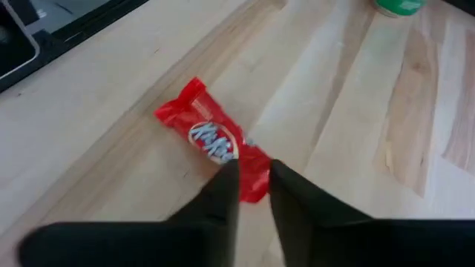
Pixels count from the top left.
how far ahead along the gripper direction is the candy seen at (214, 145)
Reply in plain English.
To be level with the candy seen at (214, 145), the gripper must still advance 3.1 centimeters.

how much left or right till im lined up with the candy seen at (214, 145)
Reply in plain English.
The lateral shift required before the jaws line up with the candy seen at (214, 145) is 2.3 centimeters left.

